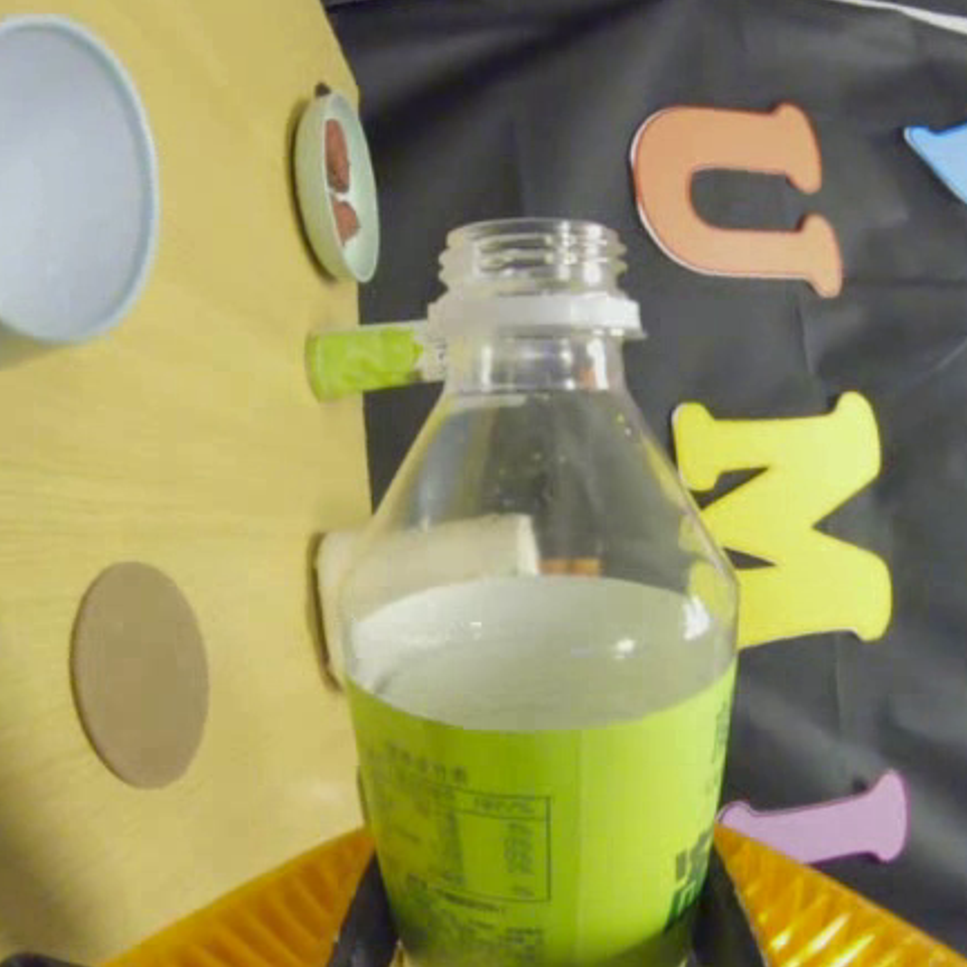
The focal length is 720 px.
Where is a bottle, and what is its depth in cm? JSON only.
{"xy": [540, 580], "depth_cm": 9.4}
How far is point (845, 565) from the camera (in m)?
0.861
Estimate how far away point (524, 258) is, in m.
0.098
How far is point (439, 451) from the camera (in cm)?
10.3
